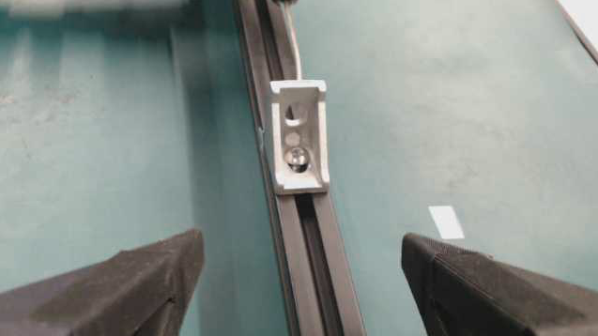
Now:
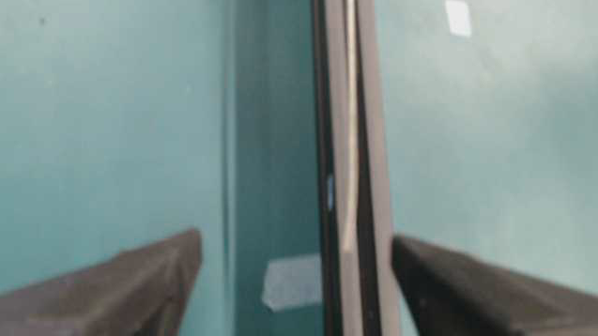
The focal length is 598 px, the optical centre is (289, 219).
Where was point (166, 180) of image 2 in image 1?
out of view
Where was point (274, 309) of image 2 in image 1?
out of view
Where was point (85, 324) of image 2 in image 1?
on the gripper
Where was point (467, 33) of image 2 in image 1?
[460, 236]
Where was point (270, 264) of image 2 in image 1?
out of view
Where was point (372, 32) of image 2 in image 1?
[344, 269]
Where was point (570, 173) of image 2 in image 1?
out of view
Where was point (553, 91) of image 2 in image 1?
[578, 279]
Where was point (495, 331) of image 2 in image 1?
on the gripper
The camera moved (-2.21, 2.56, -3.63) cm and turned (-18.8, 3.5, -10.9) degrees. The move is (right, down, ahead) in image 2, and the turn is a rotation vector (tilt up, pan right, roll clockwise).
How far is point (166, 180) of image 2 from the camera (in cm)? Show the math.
Same point in image 1: out of view, so can't triangulate
Depth ≈ 21.8 cm
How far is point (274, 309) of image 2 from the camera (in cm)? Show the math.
Same point in image 1: out of view, so can't triangulate
Depth ≈ 21.2 cm
